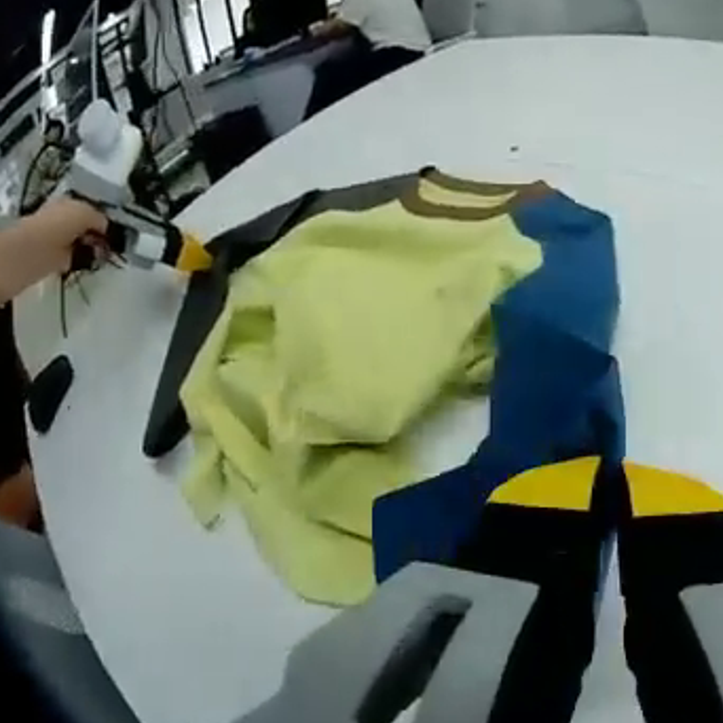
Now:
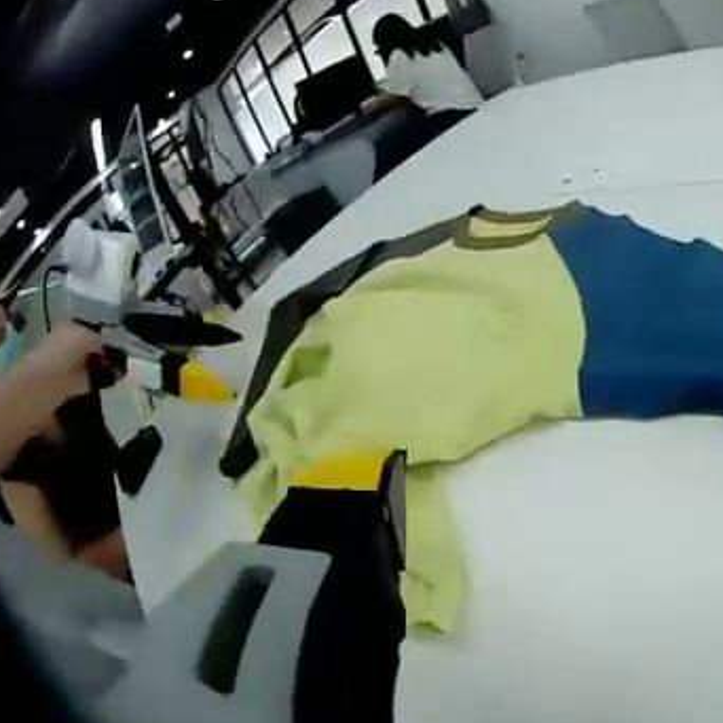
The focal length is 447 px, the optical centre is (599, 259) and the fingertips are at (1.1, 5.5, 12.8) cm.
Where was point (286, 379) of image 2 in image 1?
[225, 342]
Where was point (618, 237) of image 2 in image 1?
[584, 230]
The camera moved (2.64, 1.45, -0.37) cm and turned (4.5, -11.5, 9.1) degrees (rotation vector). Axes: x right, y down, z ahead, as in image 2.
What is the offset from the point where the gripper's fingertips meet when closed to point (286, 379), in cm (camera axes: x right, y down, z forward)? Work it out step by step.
In image 1: (225, 342)
Lens distortion: too large to triangulate
Depth by eye ≈ 25.3 cm
Right of the camera ≈ -22.3 cm
Down from the camera ≈ 8.5 cm
From the fingertips = (right, down, depth) - fingertips = (-22.3, 8.5, 25.3) - (1.1, 5.5, 12.8) = (-23.4, 3.0, 12.5) cm
Is that point where the fingertips would close? no
